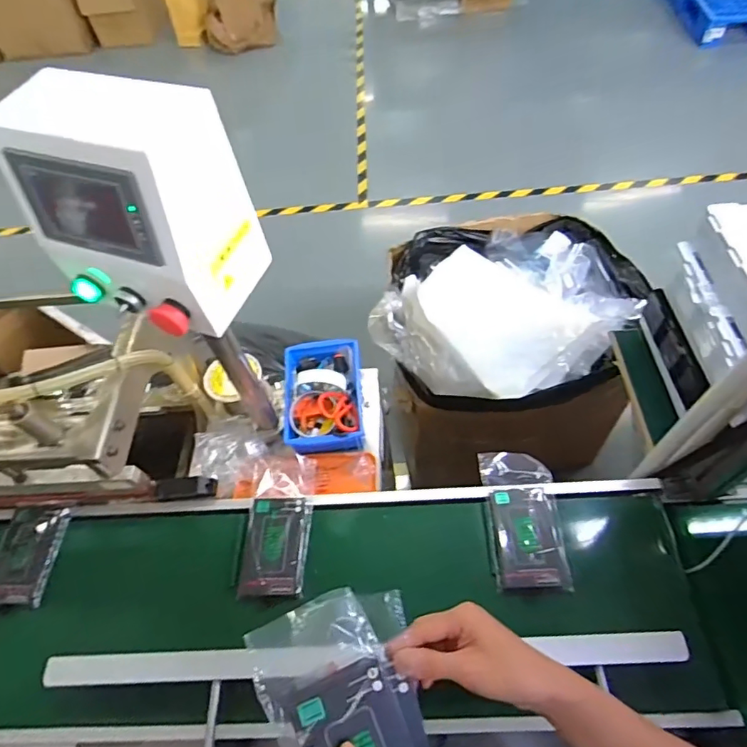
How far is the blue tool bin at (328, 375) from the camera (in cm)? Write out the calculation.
Edges: (323, 340), (323, 453)
Real size ≈ 20.4 cm
Apparent size = 453 − 340 = 113 px
Focal length ≈ 510 px
Depth = focal length × real size ÷ apparent size = 510 × 20.4 ÷ 113 = 92.1 cm
